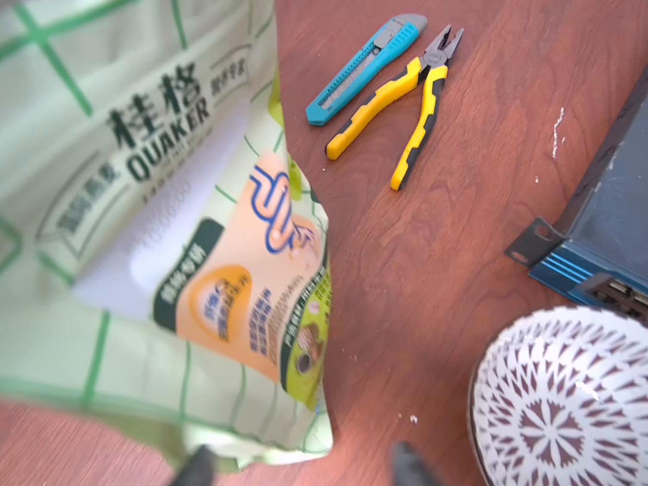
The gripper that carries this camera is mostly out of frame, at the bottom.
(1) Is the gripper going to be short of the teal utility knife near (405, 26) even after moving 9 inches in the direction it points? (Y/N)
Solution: Y
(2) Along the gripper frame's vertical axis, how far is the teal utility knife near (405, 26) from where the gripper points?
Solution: It's 0.159 metres up in the gripper's frame.
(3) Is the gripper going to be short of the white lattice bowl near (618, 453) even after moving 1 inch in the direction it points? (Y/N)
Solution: Y
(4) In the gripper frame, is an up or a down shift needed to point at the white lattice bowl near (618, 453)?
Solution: Move down.
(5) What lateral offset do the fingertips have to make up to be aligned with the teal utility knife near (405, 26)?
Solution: Maybe 0.101 metres to the right.
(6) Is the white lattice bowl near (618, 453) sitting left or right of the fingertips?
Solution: Right, judging by the image.
